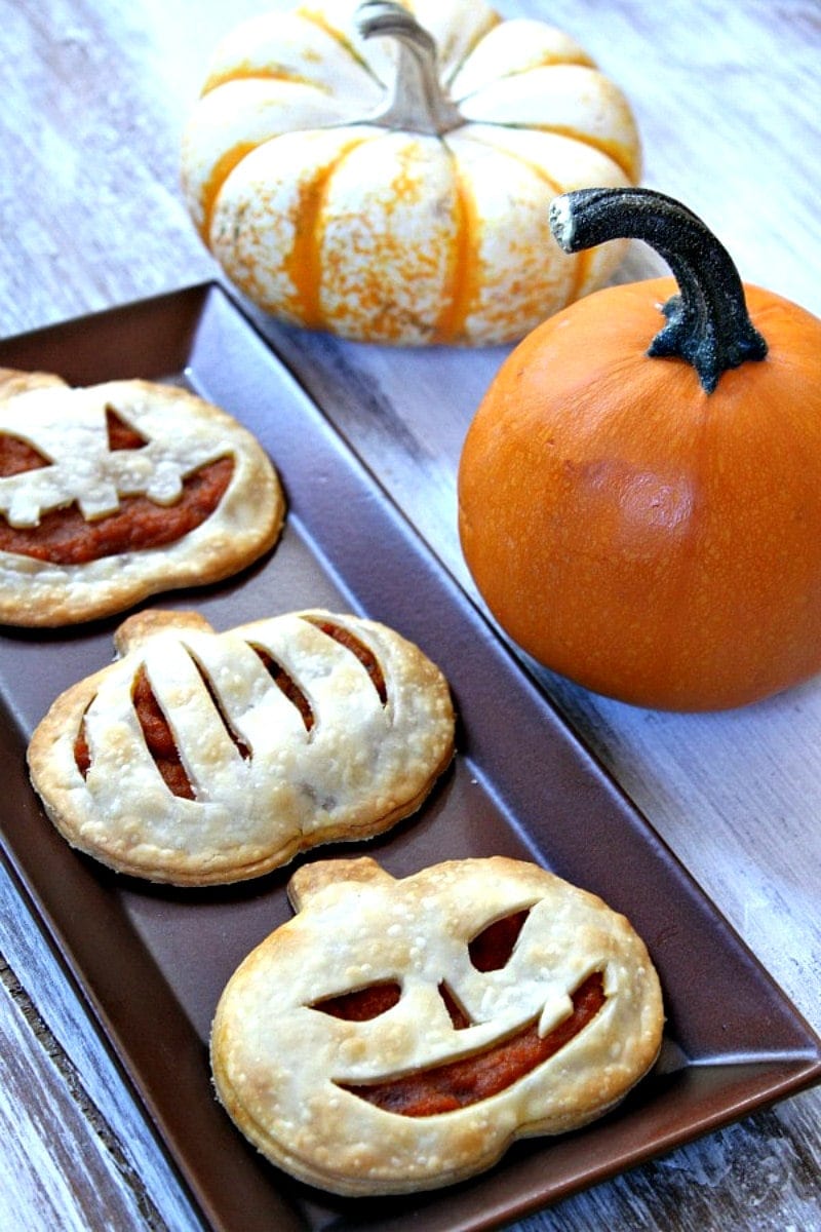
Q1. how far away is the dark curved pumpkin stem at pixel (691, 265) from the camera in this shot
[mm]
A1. Approximately 496 mm.

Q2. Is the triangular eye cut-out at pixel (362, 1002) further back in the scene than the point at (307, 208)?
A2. Nope.

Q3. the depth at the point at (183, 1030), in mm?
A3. Approximately 482 mm.

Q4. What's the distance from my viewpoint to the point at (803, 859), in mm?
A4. Approximately 534 mm.

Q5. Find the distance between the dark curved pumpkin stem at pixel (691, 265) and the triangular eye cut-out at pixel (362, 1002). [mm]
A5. Approximately 175 mm.

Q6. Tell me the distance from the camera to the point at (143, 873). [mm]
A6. Approximately 504 mm.

